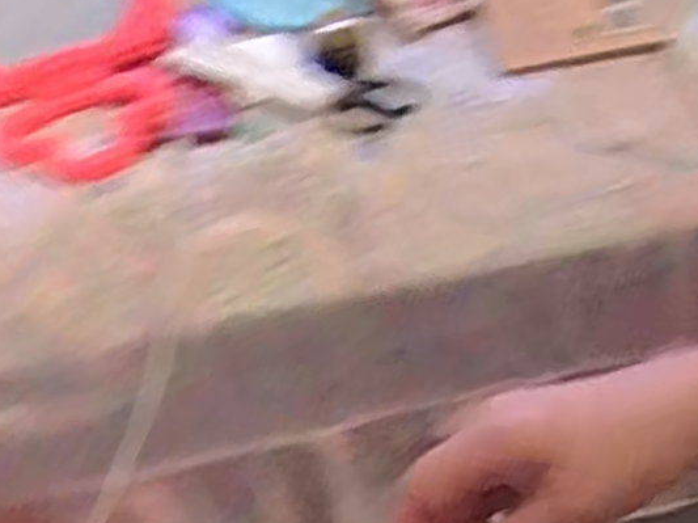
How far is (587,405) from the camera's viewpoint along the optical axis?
0.39 m

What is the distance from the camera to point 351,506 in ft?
2.33

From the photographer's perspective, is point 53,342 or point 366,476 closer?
point 53,342

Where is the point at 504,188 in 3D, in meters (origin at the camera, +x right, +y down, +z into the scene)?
(0.101, -0.048, 0.630)

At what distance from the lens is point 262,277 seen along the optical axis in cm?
60.6

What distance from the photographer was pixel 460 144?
0.64 meters

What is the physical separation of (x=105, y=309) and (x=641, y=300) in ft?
1.15

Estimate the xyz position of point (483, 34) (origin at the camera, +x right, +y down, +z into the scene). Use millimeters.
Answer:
(98, -165, 702)

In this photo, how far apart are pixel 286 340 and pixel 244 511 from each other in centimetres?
15.1

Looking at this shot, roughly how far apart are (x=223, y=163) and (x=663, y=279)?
0.993 ft

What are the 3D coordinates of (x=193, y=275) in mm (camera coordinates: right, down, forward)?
(-96, 9, 602)

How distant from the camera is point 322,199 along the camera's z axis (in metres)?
0.63

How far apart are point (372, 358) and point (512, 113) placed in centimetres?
19.0

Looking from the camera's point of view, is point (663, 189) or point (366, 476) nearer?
point (663, 189)

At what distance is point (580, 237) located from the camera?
615mm

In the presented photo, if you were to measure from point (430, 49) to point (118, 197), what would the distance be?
247mm

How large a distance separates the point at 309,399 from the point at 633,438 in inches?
12.09

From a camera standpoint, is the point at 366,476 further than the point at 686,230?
Yes

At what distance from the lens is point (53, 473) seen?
63.9cm

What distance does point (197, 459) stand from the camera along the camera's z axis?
66.2 centimetres

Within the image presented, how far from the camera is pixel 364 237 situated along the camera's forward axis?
61.9 cm
